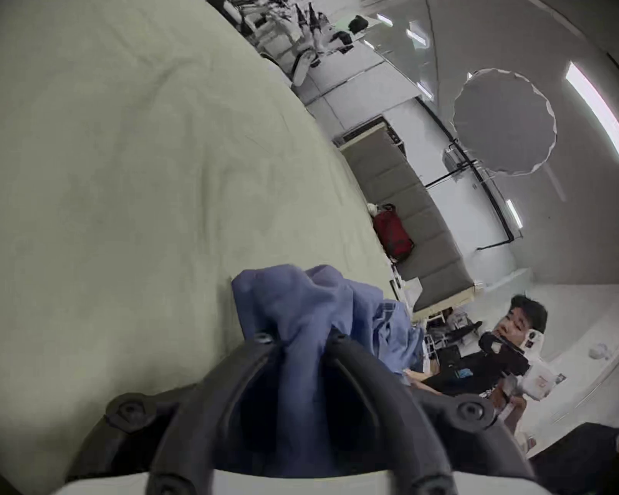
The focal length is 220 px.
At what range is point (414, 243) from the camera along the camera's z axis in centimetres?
106.3

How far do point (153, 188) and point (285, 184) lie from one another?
17.6 centimetres

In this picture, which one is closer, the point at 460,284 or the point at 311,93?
the point at 460,284

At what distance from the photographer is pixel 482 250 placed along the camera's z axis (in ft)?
16.313

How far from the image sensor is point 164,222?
9.0 cm

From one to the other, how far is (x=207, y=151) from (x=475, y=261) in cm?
687.6

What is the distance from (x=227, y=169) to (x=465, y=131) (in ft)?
5.900

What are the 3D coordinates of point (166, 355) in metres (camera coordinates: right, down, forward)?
(-0.055, 0.043, 0.067)

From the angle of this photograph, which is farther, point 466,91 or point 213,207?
point 466,91

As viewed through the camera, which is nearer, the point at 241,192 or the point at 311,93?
the point at 241,192

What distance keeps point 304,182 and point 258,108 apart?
0.144 meters

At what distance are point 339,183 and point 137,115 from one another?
60.4cm

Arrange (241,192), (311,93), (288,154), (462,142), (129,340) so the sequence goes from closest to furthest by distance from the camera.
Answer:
(129,340), (241,192), (288,154), (462,142), (311,93)

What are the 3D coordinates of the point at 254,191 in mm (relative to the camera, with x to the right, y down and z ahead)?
(-48, -49, 182)

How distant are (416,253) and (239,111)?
3.507ft

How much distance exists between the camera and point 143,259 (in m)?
0.074

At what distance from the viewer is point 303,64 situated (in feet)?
6.246

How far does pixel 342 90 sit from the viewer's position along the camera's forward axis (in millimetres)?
2772

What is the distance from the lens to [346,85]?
2.747 metres

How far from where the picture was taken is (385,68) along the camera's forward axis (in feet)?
8.071

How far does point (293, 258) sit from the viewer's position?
0.634 ft

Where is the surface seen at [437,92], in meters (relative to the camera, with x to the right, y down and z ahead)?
(5.048, -5.823, 6.000)

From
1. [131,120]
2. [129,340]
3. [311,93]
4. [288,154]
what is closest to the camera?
[129,340]
